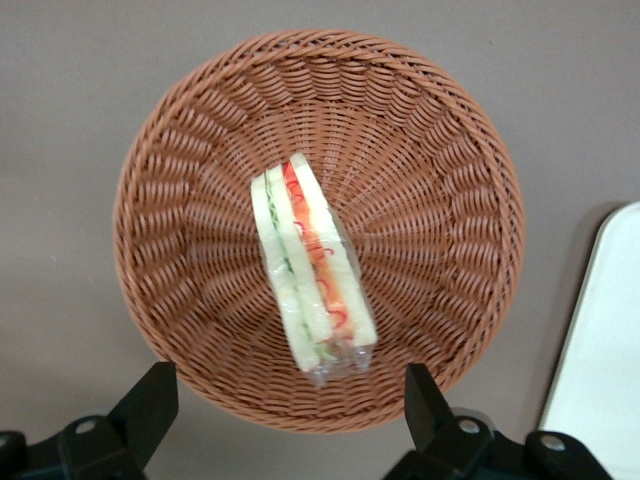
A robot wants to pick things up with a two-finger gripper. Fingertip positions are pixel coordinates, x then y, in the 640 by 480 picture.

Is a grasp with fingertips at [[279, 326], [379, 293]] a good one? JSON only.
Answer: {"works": true}

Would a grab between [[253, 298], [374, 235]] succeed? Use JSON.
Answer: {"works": true}

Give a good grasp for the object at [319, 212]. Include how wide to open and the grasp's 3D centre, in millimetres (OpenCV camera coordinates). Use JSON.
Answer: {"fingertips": [[256, 288], [365, 234]], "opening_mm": 76, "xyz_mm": [-8, 10, 240]}

